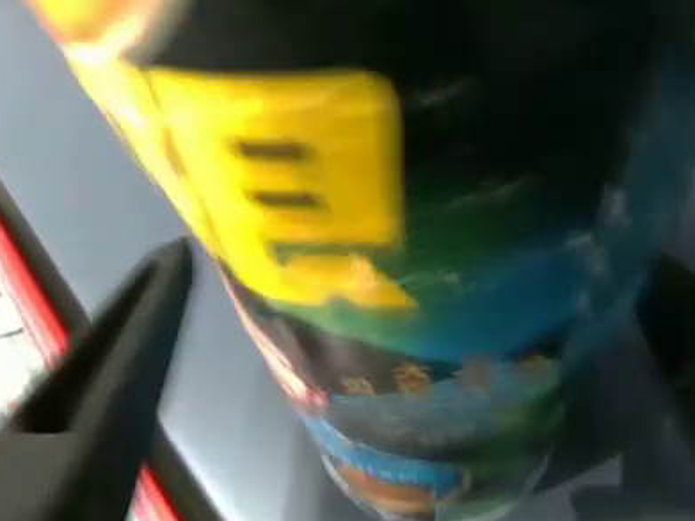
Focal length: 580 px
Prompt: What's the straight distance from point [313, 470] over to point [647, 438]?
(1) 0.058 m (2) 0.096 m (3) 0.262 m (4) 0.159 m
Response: 2

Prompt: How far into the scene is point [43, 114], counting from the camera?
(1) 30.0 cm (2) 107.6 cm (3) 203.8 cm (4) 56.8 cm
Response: 1

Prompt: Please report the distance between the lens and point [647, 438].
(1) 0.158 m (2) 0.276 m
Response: 1

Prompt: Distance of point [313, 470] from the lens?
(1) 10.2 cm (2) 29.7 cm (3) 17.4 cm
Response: 3

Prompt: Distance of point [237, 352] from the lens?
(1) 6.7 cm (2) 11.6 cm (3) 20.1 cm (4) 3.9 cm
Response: 3

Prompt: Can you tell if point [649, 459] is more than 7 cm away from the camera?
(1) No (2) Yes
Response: 2

